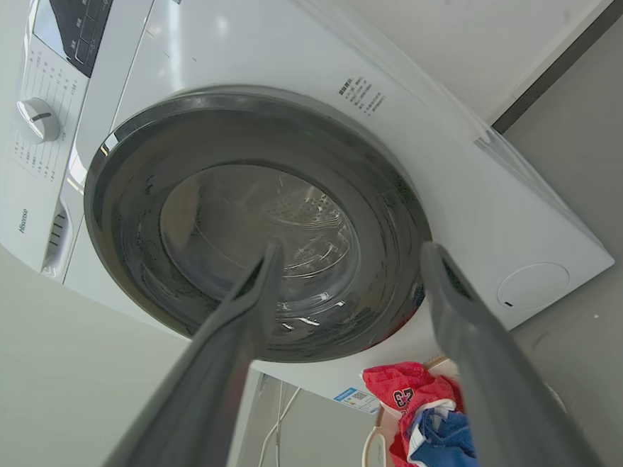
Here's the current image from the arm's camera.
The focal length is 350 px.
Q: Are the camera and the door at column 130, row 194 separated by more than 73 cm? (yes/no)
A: no
